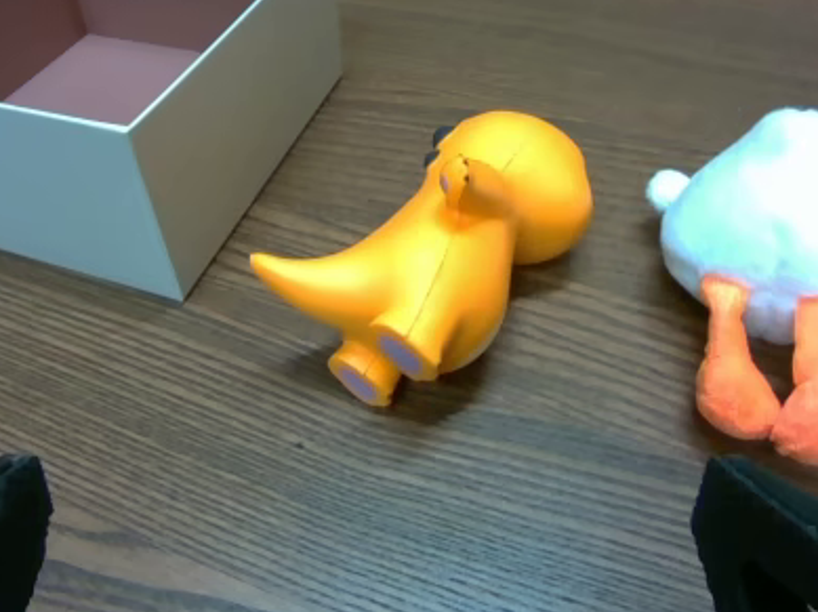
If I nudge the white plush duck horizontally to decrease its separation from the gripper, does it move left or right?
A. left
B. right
A
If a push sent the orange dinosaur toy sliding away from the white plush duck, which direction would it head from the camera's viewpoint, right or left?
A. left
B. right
A
